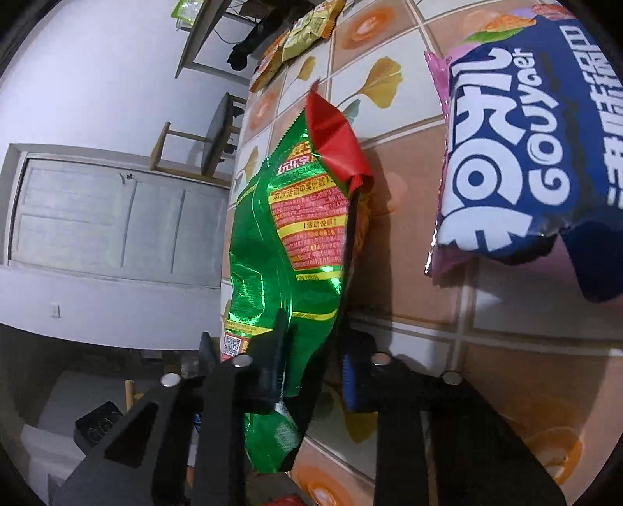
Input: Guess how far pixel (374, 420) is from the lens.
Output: 0.10 m
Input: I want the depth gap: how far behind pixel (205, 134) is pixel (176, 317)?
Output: 0.23 m
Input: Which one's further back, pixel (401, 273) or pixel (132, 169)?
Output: Pixel (132, 169)
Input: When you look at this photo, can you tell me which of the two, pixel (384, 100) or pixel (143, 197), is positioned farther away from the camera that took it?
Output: Pixel (143, 197)
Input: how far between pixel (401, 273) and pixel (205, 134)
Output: 1.71 m
